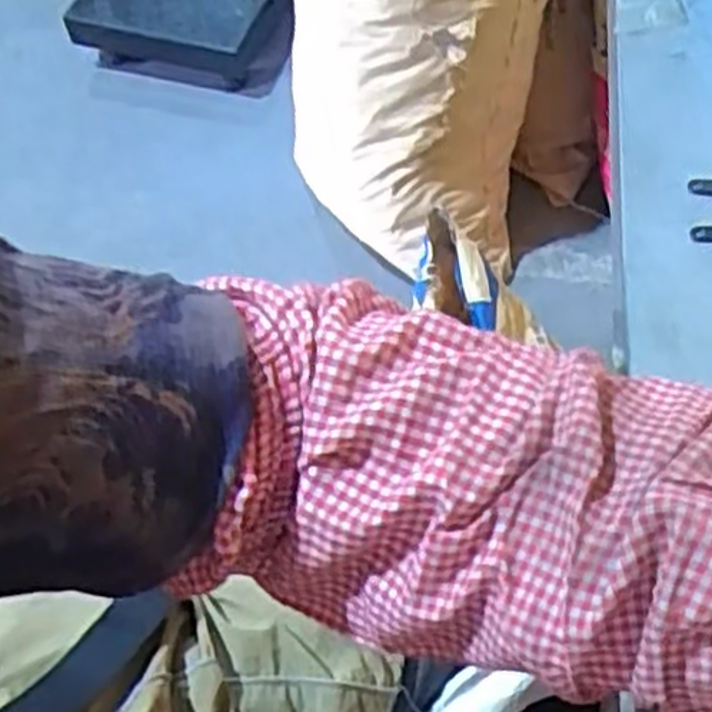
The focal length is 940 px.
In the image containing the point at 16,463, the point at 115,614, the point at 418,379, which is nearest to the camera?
the point at 16,463

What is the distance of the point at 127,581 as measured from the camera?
0.315 meters

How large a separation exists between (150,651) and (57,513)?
28.8 cm

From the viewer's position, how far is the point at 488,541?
0.957 ft

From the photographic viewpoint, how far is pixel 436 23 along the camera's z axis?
1.233 meters

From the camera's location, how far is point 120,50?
5.930 feet

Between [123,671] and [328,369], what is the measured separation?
11.35 inches

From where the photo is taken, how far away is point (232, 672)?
0.552 meters

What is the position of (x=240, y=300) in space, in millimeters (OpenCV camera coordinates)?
(-37, -17, 338)

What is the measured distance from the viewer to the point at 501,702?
578 mm

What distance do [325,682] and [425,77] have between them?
2.992 feet

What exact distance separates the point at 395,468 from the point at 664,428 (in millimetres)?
89

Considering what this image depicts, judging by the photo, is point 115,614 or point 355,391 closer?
point 355,391

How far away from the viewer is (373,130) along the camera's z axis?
134.4cm

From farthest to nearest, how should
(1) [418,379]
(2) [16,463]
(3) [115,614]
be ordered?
(3) [115,614]
(1) [418,379]
(2) [16,463]

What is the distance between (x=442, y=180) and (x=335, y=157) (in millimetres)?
156

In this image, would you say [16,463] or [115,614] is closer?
[16,463]

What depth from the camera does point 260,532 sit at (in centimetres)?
32.6

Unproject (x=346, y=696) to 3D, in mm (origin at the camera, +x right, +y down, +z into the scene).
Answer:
(-6, 210, 564)

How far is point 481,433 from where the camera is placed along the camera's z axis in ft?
0.967

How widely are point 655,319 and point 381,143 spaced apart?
3.236ft

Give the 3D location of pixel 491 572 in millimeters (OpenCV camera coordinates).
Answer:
(42, 69, 288)

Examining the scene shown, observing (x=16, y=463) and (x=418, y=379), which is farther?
(x=418, y=379)
